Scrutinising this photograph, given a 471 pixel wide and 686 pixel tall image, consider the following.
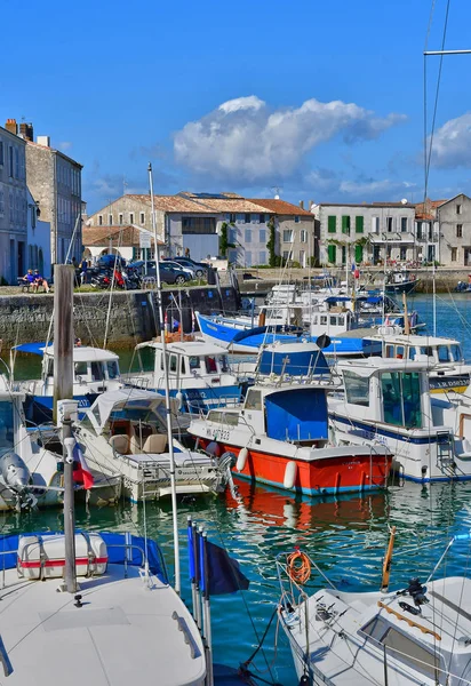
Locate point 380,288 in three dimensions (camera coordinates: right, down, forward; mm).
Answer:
(9886, -3712, 68062)

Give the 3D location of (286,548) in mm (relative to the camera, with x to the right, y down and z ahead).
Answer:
(822, 3314, 16078)

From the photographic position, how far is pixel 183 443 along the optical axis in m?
22.3

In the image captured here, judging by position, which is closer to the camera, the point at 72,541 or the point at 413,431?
the point at 72,541

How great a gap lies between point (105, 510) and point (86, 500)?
0.61m

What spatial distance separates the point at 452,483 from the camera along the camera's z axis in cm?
1978

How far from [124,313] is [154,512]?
98.0ft

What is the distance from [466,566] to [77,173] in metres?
65.8

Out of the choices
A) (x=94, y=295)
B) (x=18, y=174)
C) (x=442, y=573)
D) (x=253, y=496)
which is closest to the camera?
(x=442, y=573)

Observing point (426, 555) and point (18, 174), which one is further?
point (18, 174)

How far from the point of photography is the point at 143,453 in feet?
62.8

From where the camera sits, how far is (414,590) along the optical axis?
9883mm

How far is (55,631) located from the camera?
822 cm

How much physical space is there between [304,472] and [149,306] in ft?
100

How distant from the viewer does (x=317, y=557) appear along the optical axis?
15.4m

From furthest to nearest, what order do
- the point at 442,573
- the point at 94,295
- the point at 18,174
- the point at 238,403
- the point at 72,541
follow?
the point at 18,174 → the point at 94,295 → the point at 238,403 → the point at 442,573 → the point at 72,541

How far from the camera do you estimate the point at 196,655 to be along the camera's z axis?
788cm

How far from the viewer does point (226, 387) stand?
25.9 meters

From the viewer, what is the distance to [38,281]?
4756cm

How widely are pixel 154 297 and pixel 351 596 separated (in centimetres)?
3700

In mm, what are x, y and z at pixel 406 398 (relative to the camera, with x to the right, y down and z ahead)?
(3519, 1142, 20500)

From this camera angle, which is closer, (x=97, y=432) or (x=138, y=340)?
(x=97, y=432)

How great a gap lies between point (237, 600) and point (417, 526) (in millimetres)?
5130
